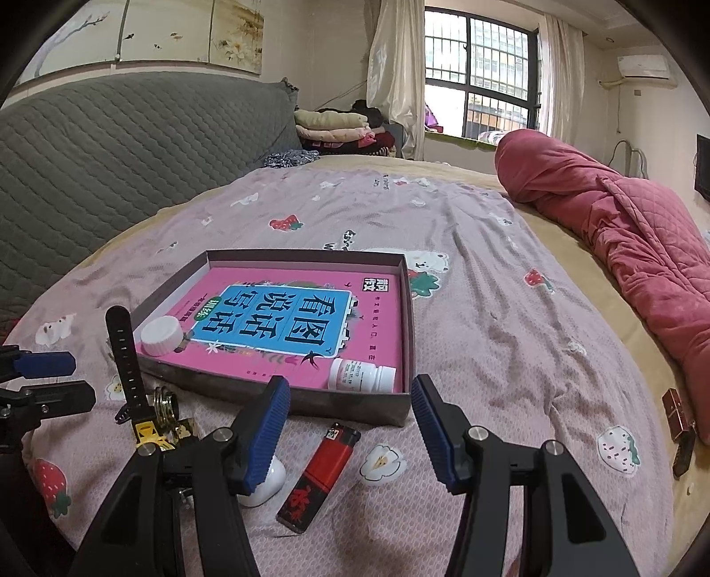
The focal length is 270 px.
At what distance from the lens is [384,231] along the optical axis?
0.50 meters

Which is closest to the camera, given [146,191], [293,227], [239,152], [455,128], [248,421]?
[248,421]

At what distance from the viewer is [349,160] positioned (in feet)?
4.64

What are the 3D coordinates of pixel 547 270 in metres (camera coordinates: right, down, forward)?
(0.354, -0.074, 0.399)

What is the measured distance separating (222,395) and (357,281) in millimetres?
218

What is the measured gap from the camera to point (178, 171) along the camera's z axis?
745mm

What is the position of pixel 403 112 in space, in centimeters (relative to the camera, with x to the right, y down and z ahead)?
(48.9, -191.9, 209.0)

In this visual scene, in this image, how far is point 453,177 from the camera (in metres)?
1.10

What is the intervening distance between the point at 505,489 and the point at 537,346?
25.5cm

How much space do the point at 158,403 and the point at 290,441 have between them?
0.375 ft

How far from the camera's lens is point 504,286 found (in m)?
0.34

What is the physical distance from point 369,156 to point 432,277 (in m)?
1.49

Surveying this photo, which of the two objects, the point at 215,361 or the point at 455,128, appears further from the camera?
the point at 455,128

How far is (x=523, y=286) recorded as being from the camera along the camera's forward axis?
1.159 feet

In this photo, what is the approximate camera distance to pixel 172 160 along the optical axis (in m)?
0.70

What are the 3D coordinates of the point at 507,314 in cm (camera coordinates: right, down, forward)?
(18.8, 0.5, 29.3)

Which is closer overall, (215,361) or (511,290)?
(215,361)

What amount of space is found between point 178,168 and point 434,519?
111.9cm

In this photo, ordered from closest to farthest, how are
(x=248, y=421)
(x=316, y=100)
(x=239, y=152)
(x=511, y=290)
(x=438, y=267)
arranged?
(x=248, y=421) → (x=511, y=290) → (x=438, y=267) → (x=239, y=152) → (x=316, y=100)

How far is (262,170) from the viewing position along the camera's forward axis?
931 mm

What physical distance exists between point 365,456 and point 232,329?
18.8cm

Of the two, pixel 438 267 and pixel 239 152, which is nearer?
pixel 438 267

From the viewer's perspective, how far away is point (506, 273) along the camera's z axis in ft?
1.26
